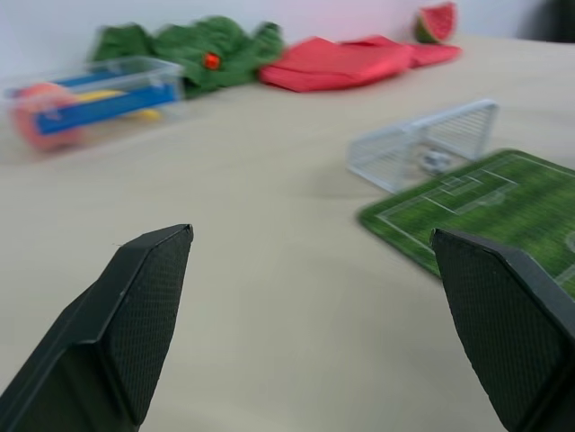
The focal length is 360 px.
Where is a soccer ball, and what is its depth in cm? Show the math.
Location: (434, 161)
Edges: (420, 157), (449, 167)
Size in pixels = sqrt((449 - 420)**2 + (167 - 157)**2) = 31 px
Actual size ~ 2.8 cm
Depth = focal length * actual size / size in pixels = 360 * 2.8 / 31 = 32.5 cm
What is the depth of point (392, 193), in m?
0.282
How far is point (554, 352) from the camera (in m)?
0.056
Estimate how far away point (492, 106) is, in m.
0.290
